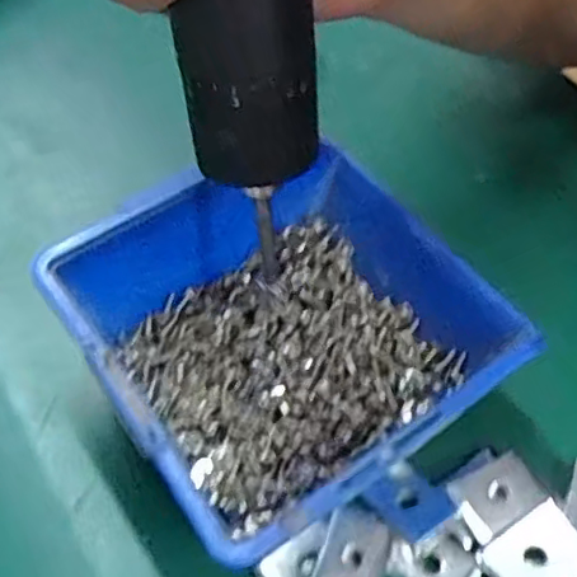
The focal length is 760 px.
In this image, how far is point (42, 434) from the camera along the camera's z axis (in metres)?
0.263

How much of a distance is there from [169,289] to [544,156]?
18.4 centimetres

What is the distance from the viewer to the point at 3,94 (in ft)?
1.154

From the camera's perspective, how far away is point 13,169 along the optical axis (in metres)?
0.329

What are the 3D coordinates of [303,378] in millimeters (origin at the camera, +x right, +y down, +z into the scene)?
(5, 29, 255)

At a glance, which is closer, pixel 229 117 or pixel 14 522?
pixel 229 117

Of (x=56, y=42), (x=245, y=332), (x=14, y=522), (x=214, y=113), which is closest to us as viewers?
(x=214, y=113)

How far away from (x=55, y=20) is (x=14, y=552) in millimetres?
279

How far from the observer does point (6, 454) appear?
0.257 meters

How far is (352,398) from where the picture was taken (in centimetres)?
24.7

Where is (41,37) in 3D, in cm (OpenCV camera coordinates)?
(-13.1, -13.2, 39.0)

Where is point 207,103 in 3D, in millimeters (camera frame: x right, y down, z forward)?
(-19, -44, 179)

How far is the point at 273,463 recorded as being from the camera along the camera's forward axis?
0.236 m

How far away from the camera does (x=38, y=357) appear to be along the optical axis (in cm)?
27.9

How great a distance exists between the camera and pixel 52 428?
264mm

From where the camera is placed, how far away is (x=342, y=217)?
28.4 centimetres

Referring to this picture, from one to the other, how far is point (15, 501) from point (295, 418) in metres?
0.095

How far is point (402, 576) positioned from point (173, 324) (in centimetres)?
11.0

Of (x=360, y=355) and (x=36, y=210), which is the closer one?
(x=360, y=355)

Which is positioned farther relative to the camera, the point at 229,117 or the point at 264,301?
the point at 264,301

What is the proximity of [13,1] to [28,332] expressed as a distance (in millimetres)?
209

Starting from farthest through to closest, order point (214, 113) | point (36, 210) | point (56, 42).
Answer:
point (56, 42), point (36, 210), point (214, 113)

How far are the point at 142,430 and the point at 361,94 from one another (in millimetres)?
195
